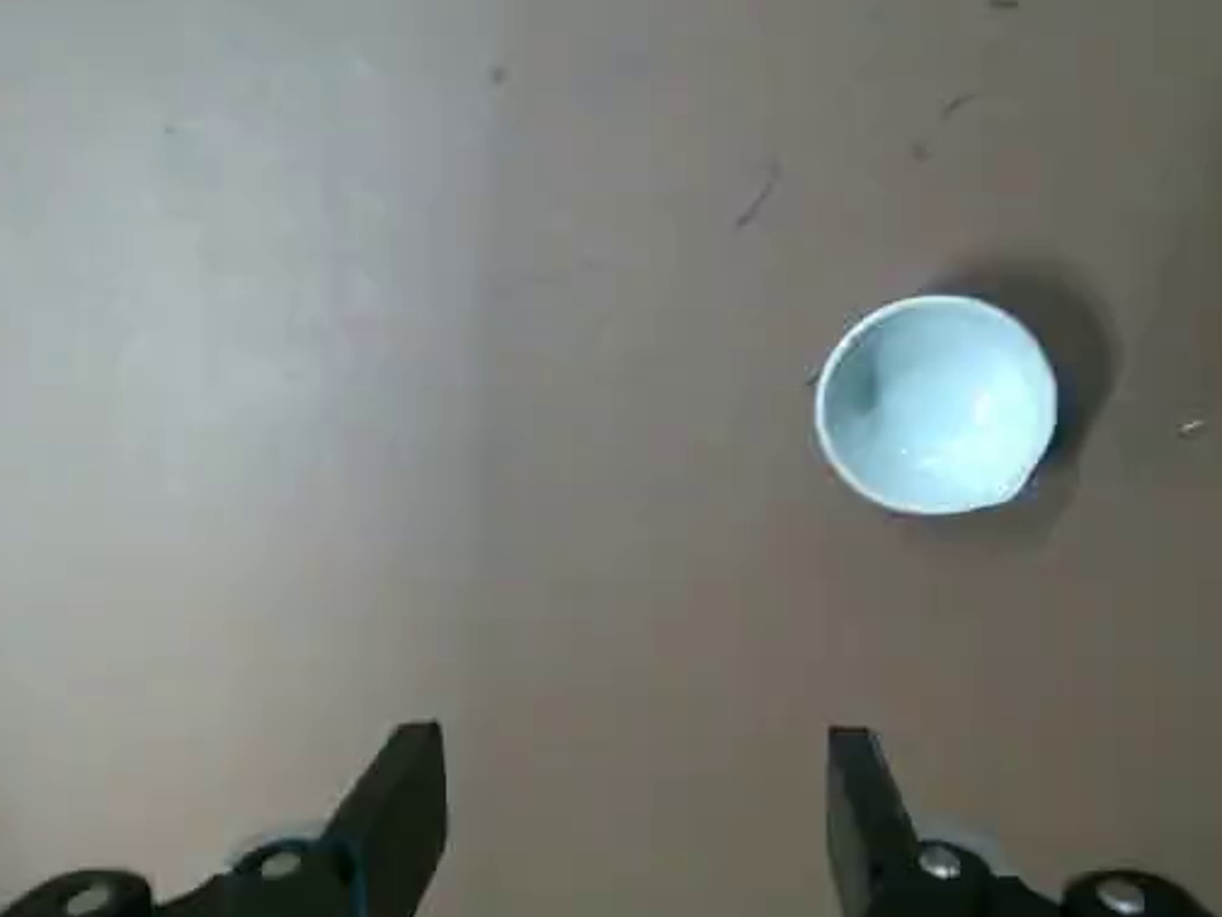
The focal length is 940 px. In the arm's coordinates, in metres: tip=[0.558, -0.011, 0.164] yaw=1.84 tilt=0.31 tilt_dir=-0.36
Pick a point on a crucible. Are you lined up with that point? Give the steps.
Crucible: at (939, 408)
Where the gripper would land: (759, 421)
Error right in the picture: about 0.055 m
Error up in the picture: about 0.011 m
Picture right, in the arm's axes = (cos(yaw), sin(yaw)) = (cos(1.84), sin(1.84)) = (-0.266, 0.964)
Picture up, in the arm's axes = (-sin(yaw), cos(yaw)) = (-0.964, -0.266)
Move = error right * picture right + error up * picture up = 0.055 * (-0.266, 0.964) + 0.011 * (-0.964, -0.266) = (-0.025, 0.050) m
Target = tip + move = (0.558, -0.011) + (-0.025, 0.050) = (0.533, 0.039) m
Distance to move = sqrt((-0.025)^2 + 0.050^2) = 0.056 m
Lined up (within 0.02 m)? 0.056 >= 0.02, so no
